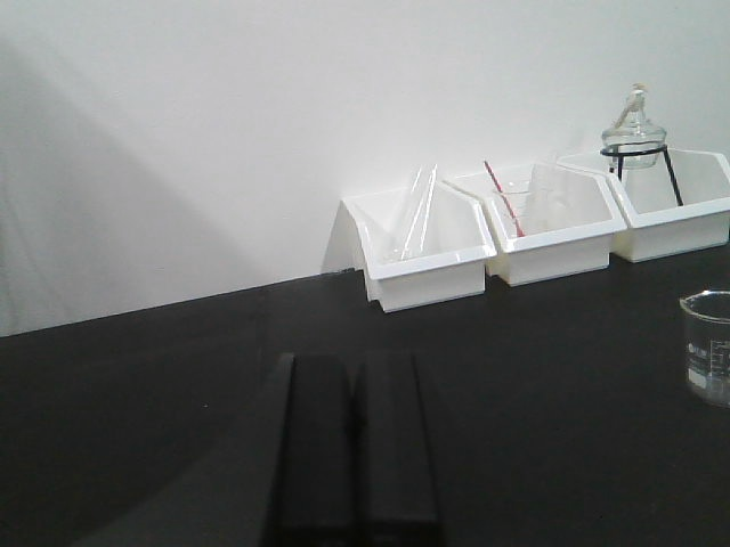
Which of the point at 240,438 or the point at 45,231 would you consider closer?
the point at 240,438

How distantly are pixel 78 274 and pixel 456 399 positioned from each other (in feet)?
1.99

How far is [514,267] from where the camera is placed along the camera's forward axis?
0.69 meters

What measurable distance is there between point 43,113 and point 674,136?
3.066 feet

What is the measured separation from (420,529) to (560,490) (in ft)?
1.11

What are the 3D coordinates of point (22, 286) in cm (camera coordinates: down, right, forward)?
(5.4, -47.9, 82.3)

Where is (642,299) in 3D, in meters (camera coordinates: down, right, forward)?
(0.054, 0.310, 0.609)

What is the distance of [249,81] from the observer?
2.600 ft

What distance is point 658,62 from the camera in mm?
864

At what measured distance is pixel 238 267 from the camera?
85.9 centimetres

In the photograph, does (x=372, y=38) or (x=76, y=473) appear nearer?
(x=76, y=473)

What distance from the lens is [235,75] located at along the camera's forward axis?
78.8cm

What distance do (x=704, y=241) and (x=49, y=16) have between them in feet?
2.90

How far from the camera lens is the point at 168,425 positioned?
0.52 meters

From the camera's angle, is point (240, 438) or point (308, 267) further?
point (308, 267)

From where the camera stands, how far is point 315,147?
32.62 inches

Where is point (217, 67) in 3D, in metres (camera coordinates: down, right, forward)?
(-0.251, -0.188, 0.782)

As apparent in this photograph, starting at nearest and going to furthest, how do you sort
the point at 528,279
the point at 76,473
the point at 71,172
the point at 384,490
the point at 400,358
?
the point at 384,490 → the point at 400,358 → the point at 76,473 → the point at 528,279 → the point at 71,172

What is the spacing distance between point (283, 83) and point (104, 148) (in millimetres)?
265

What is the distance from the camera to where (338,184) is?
847 mm

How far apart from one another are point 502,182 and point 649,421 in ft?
1.68

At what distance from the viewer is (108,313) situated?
84.9cm

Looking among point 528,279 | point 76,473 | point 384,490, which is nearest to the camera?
point 384,490
